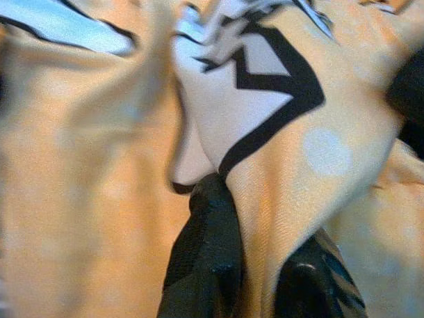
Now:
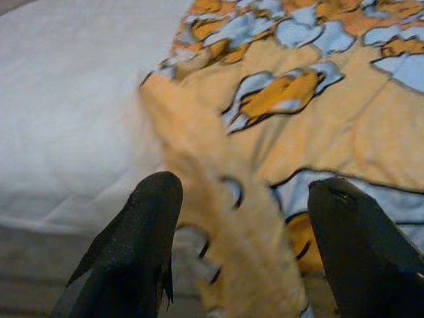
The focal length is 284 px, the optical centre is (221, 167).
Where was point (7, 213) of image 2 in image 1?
out of view
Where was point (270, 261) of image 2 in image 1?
out of view
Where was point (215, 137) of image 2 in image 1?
out of view
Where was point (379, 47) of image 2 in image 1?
out of view
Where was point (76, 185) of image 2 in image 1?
out of view
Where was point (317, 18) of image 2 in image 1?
out of view
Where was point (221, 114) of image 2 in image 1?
out of view
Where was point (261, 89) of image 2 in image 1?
out of view
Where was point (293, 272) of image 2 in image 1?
out of view
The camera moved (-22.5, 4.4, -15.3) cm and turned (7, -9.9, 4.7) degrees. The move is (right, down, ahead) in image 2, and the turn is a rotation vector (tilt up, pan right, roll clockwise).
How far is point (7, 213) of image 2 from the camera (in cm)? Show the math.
In image 1: out of view, so can't triangulate
Depth by eye ≈ 44.0 cm
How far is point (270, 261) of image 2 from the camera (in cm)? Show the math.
In image 1: out of view, so can't triangulate
Depth by eye ≈ 33.2 cm
